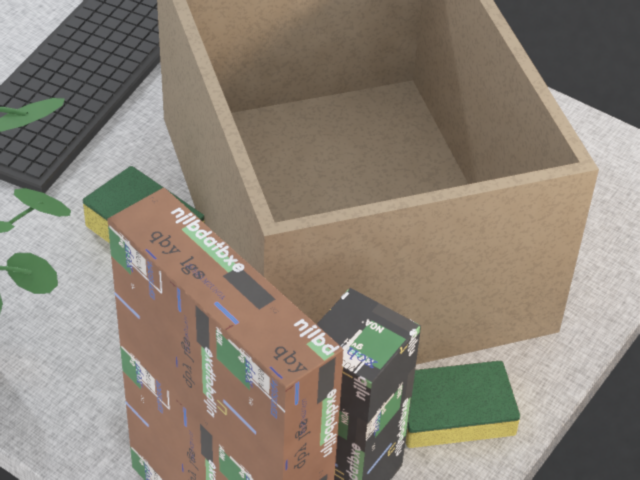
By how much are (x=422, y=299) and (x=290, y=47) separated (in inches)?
15.27

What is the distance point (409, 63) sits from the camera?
1.645 m

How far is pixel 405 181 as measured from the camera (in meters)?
1.552

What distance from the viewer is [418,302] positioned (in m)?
1.318

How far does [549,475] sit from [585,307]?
1020 mm

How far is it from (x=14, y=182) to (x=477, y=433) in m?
0.558

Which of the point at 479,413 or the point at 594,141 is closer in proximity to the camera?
the point at 479,413

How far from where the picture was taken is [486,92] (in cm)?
144.9

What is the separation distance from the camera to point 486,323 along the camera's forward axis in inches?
54.04

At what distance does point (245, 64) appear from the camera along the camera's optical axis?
1573 millimetres

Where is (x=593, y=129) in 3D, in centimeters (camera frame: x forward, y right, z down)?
(162.4, 30.4, -12.3)

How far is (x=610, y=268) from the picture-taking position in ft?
4.857

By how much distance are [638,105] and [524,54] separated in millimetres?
1755

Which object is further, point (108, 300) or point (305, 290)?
point (108, 300)

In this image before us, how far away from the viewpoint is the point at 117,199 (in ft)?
4.813

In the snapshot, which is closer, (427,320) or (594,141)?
(427,320)

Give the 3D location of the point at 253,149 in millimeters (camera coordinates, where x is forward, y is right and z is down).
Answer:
(1578, -72, -98)
